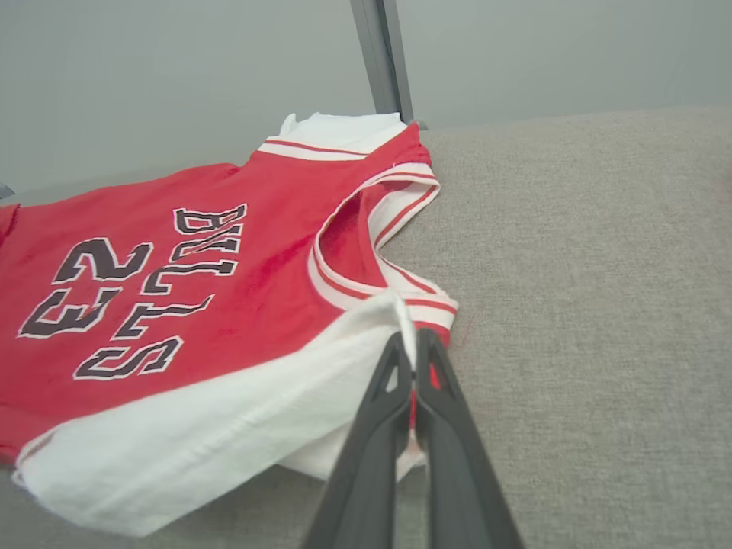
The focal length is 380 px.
Input: Could you figure out which of the surface at <235, 33> and the surface at <164, 94> is farther away?
Output: The surface at <164, 94>
Input: Could you figure out which of the surface at <534, 52> and the surface at <173, 381> is farther away?
Output: The surface at <534, 52>
Input: Could you figure out which of the surface at <522, 224> and the surface at <110, 148> is farther away?
Output: The surface at <110, 148>
Input: What depth does the camera see the surface at <275, 81> at? Give it in centimetres.
Output: 68.4 cm
Input: How far apart are the surface at <164, 94> and the surface at <275, 81> in real space, point to point? Give it in centimetres.
Output: 22.4 cm
